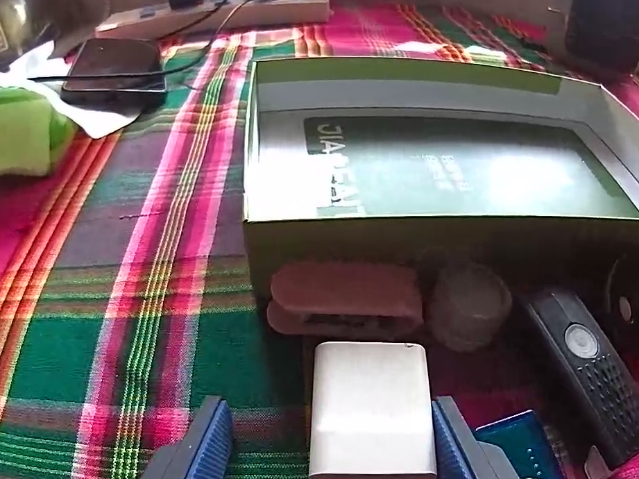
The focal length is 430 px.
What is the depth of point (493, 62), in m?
0.332
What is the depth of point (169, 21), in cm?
35.8
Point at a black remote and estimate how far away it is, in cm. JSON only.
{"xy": [588, 373], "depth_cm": 11.2}
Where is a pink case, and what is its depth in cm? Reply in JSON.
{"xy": [345, 300], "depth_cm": 12.8}
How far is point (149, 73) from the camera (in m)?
0.254
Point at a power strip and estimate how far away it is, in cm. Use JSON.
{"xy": [216, 12], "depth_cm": 36.2}
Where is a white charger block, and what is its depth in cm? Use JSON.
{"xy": [372, 418], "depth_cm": 10.7}
